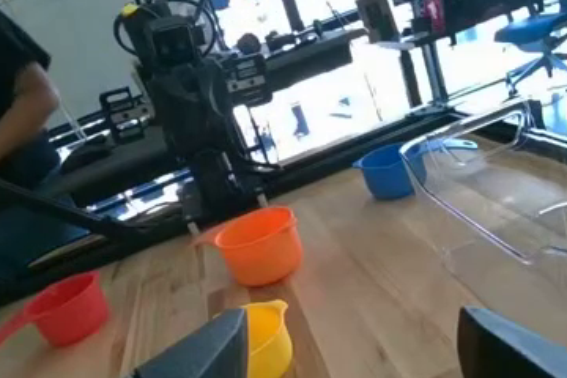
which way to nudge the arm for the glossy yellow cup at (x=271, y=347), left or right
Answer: left
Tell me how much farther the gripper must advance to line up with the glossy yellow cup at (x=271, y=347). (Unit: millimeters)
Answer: 222
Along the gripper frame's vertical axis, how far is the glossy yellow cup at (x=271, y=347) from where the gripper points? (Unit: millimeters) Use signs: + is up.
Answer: -144
